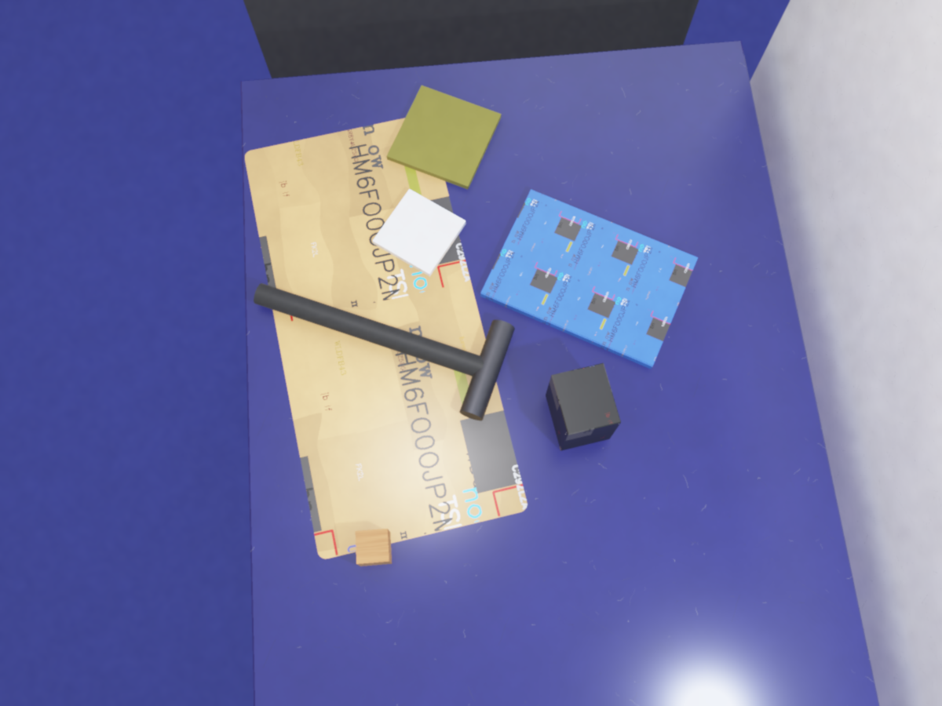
What's the length of the vector from point <412, 252> to the book at <589, 278>? In centimeters, please. Just the number. -> 20.5
depth of the block at <373, 547>
In centimeters, please. Just the number. -> 93.7
how far apart the block at <373, 547> and the tile at <444, 136>
In centimeters, please. Just the number. -> 49.0
Checking: how far is the box at <582, 406> from point <775, 123>? In centimeters, please. Just the number. -> 51.4
What's the camera depth reading for the book at <589, 278>? In centimeters, please. Just the number. -> 104.6
Could you check which is nearer to the camera, the box at <582, 406> or point <775, 123>? -> box at <582, 406>
Point <412, 252> — depth? In centimeters, please. Just the number. -> 105.8
